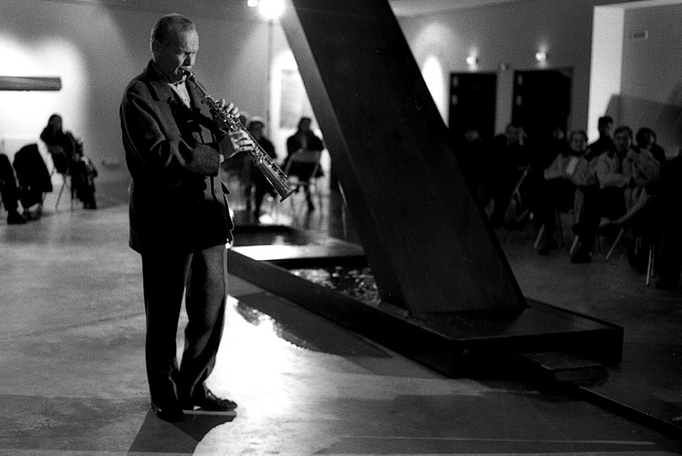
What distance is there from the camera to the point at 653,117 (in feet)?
32.7

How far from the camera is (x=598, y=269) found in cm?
733

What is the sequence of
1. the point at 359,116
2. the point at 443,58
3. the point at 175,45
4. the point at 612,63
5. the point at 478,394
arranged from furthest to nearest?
the point at 443,58, the point at 612,63, the point at 359,116, the point at 478,394, the point at 175,45

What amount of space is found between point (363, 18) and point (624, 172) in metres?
3.44

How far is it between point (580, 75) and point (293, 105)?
4465 mm

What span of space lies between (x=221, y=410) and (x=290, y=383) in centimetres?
51

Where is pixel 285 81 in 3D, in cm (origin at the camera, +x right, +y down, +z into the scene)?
(-42, -109, 698)

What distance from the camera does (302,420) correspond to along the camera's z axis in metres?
3.59

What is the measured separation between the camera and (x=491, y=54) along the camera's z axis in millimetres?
12713

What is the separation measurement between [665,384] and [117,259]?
317 centimetres

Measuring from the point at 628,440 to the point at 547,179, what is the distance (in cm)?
522

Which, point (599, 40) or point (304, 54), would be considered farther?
point (599, 40)

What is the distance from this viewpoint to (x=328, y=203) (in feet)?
39.0

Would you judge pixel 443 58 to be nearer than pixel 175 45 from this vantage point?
No

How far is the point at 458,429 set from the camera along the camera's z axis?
3.56 metres

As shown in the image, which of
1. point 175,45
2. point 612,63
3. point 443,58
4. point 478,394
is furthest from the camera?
point 443,58

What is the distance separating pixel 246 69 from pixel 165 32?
2208 millimetres

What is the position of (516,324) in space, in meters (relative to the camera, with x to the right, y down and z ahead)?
(0.84, 0.47, 4.56)

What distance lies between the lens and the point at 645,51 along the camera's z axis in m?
8.91

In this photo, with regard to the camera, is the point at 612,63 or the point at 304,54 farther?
the point at 612,63

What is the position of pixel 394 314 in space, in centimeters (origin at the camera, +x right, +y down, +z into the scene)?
(27, 43, 468)

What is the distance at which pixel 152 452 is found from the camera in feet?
10.4

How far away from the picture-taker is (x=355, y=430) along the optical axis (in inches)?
138
